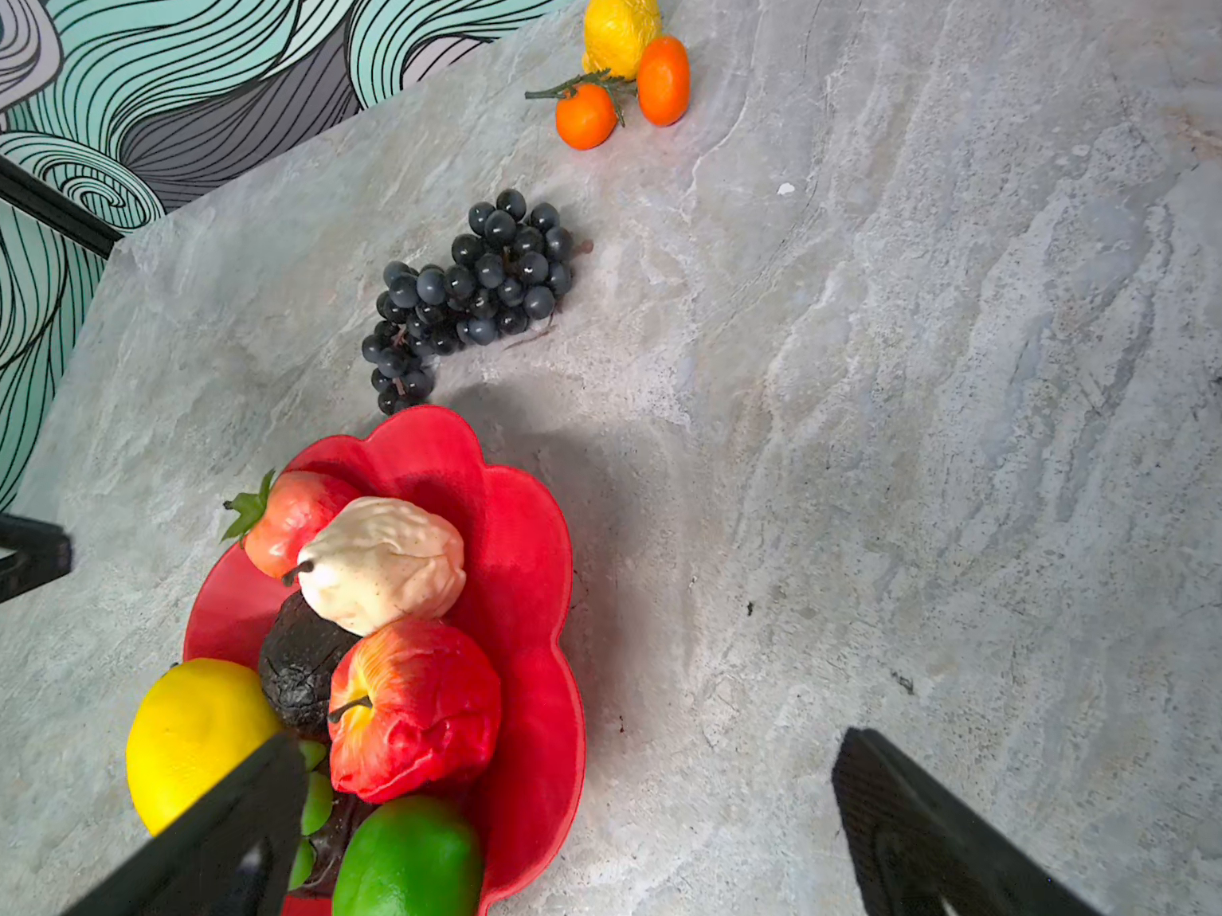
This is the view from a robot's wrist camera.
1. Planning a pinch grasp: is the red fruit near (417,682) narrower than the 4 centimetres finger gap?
No
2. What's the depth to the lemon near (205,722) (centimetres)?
About 25.0 centimetres
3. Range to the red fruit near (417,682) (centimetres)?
About 21.8 centimetres
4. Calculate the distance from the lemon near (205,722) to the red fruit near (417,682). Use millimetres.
About 117 millimetres
